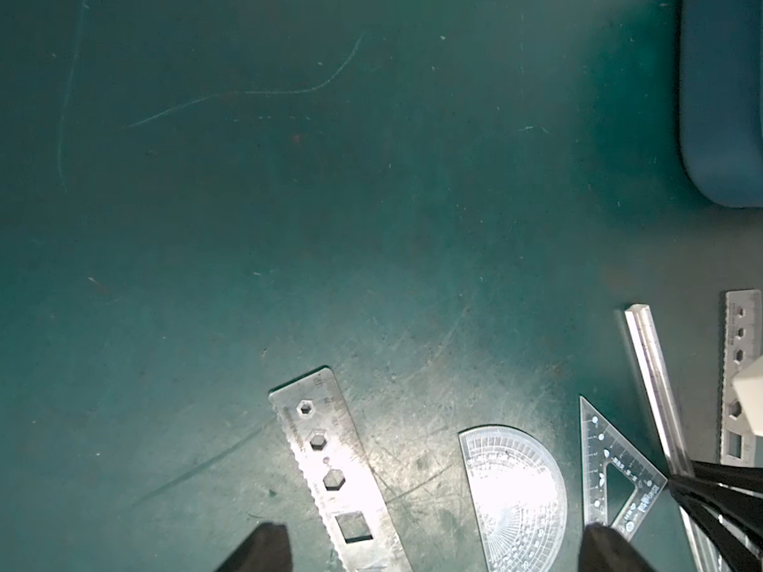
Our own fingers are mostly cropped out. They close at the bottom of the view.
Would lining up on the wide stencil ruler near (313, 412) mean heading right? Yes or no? no
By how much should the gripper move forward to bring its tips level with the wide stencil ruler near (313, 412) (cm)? 10.3
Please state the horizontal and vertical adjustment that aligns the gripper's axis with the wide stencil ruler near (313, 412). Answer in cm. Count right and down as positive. [-6.0, 4.7]
